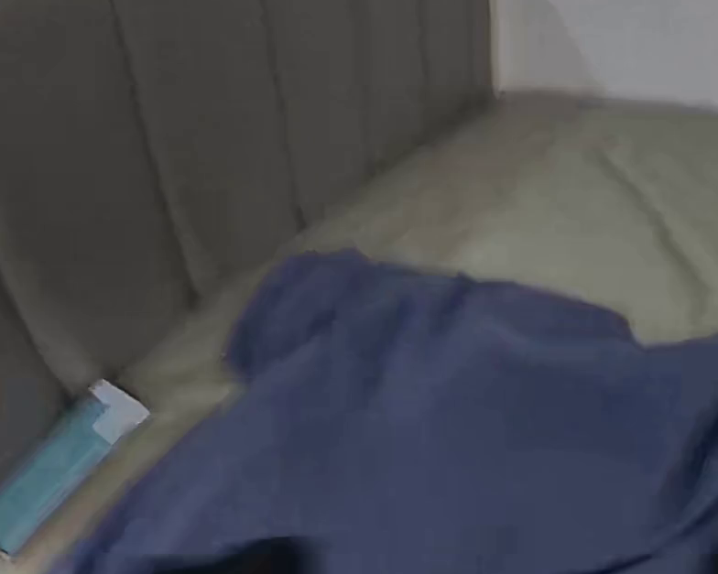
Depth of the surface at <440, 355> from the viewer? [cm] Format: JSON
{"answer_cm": 33.6}

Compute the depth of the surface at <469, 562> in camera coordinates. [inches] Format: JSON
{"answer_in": 9.0}

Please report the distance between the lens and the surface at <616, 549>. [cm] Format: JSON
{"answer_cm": 21.2}

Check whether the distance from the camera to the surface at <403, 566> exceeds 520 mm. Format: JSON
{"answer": false}

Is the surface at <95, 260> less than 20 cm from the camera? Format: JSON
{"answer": false}

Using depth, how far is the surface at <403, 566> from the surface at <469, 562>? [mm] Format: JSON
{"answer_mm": 33}

